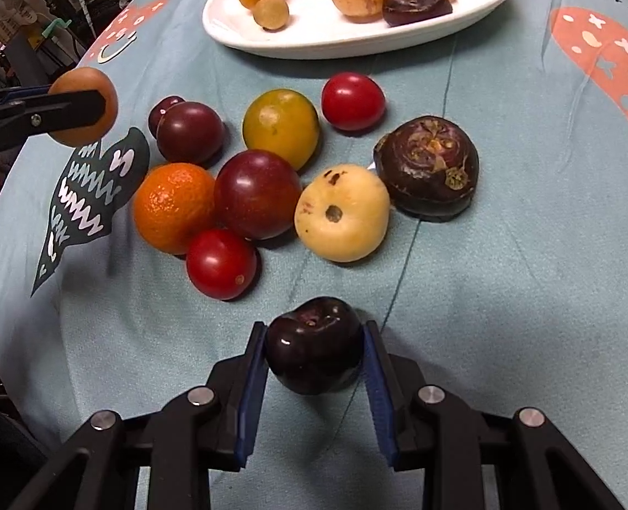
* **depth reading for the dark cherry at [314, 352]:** 10.2 cm.
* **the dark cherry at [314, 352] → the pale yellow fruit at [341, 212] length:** 5.0 cm.
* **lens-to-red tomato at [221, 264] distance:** 13.8 cm.
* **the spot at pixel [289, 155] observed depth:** 15.1 cm.
